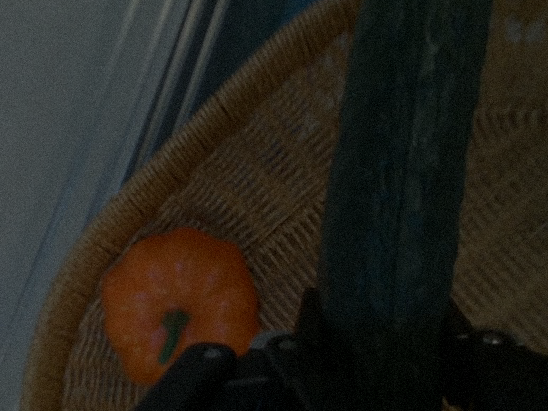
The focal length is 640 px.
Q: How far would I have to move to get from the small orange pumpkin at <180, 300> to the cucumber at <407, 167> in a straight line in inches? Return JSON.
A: {"estimate_in": 7.5}
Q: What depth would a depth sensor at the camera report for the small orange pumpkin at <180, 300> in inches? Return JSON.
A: {"estimate_in": 12.1}
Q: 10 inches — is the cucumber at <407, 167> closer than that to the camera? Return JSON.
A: {"estimate": true}
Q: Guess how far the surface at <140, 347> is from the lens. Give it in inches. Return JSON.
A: {"estimate_in": 12.0}
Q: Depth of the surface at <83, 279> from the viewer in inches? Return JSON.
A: {"estimate_in": 12.8}
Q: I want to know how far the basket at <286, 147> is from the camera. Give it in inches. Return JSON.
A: {"estimate_in": 13.4}
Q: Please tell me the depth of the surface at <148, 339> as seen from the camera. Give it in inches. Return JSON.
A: {"estimate_in": 11.9}
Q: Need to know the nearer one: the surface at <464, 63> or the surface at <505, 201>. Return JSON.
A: {"estimate": "surface at <464, 63>"}
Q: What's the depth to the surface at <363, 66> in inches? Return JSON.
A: {"estimate_in": 5.8}
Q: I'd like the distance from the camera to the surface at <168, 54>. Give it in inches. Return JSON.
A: {"estimate_in": 18.4}
